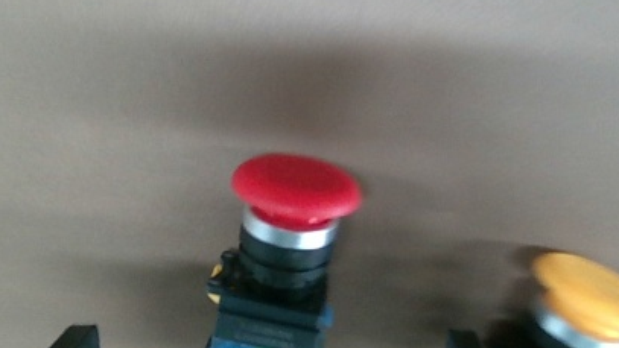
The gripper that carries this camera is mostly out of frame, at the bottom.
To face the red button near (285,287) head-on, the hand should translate 1 millimeter right and 10 millimeters up.
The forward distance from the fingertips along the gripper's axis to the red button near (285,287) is 16 millimeters.
